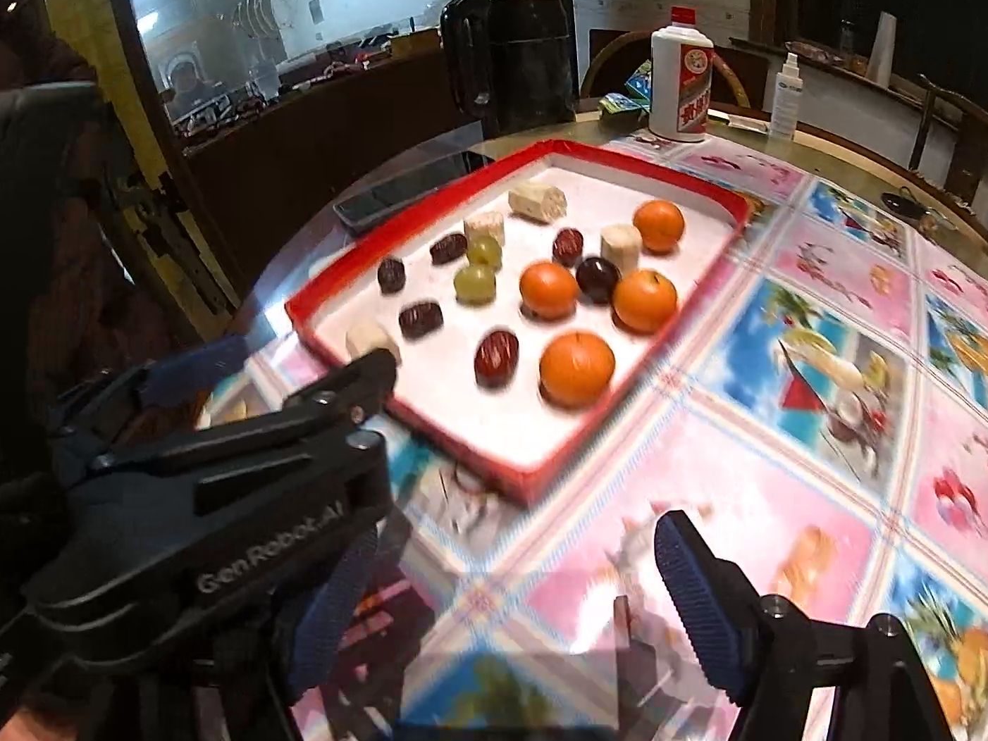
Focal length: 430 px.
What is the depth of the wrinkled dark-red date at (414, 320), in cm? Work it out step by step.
Actual size ≈ 2.5 cm
Endpoints: (400, 327), (441, 310)
Size in the image = √((441 − 400)² + (327 − 310)²) = 44 px
Depth = focal length × actual size / size in the image = 430 × 2.5 / 44 = 24.4 cm
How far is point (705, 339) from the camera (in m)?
0.23
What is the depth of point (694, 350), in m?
0.23
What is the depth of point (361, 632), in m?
0.15
